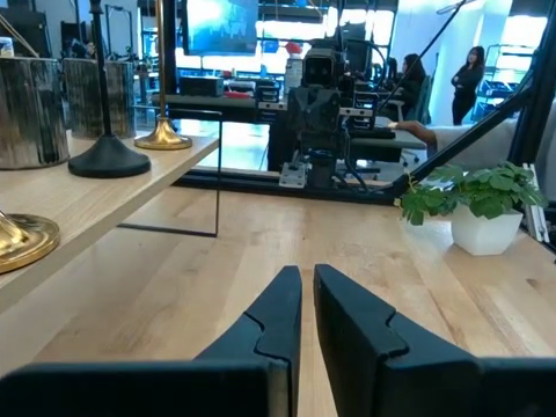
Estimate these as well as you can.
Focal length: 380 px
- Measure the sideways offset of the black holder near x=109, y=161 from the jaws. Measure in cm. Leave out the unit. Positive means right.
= -14.3
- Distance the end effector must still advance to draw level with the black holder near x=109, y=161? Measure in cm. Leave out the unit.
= 21.1
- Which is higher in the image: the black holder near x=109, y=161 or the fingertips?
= the black holder near x=109, y=161
